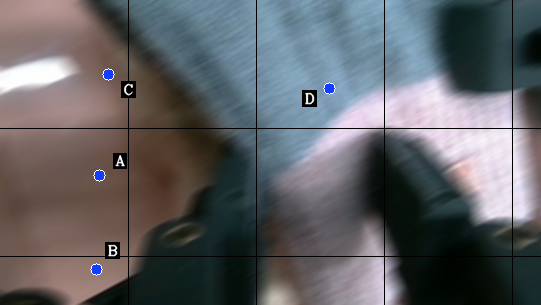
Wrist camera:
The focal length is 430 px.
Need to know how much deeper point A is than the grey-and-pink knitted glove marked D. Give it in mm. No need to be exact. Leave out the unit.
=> 83
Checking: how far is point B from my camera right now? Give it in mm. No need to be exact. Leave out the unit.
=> 165
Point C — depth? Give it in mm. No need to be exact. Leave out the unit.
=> 181
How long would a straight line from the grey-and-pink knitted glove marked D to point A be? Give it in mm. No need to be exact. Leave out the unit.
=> 117
